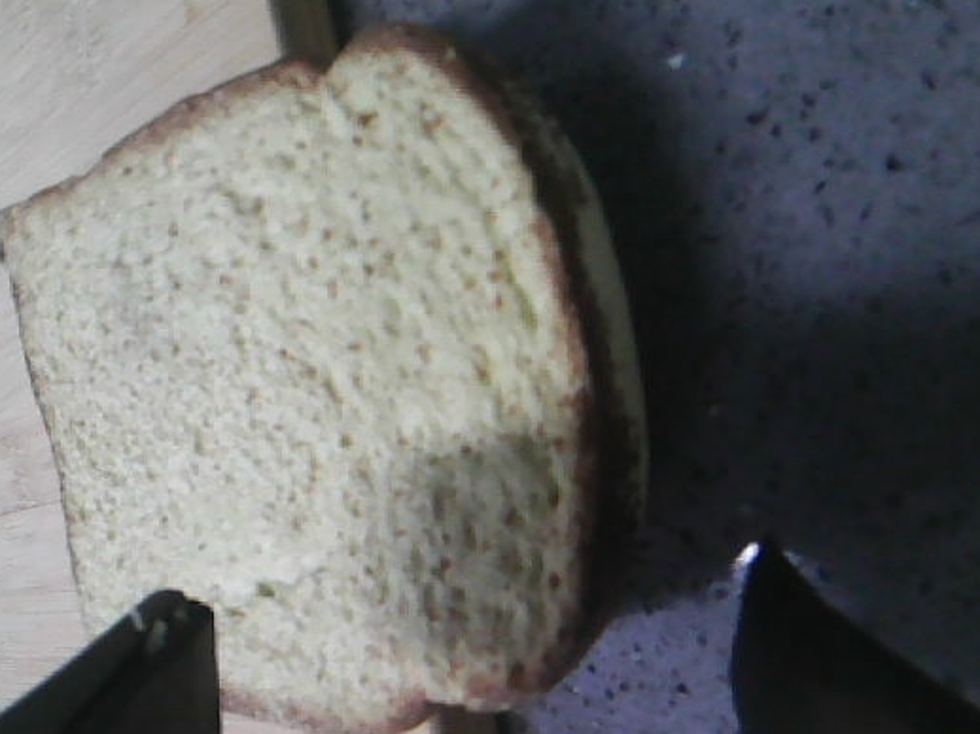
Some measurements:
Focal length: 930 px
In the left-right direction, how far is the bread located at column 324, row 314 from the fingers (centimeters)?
left: 2.4 cm

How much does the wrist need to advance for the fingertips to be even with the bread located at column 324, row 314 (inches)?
~1.9 in

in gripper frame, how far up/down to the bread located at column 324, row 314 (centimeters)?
up: 3.0 cm

